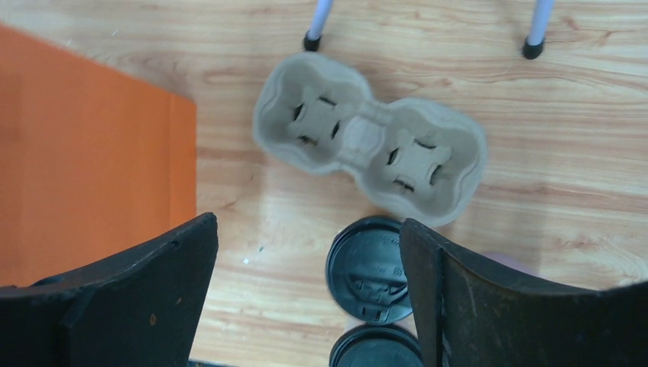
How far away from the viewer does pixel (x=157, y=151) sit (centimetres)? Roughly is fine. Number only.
34

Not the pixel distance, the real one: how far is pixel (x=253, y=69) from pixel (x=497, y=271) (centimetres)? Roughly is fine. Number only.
37

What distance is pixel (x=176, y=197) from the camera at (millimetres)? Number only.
368

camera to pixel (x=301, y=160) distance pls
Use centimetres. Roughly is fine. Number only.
31

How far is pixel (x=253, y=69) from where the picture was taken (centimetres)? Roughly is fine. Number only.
40

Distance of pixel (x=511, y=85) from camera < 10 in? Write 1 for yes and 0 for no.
0

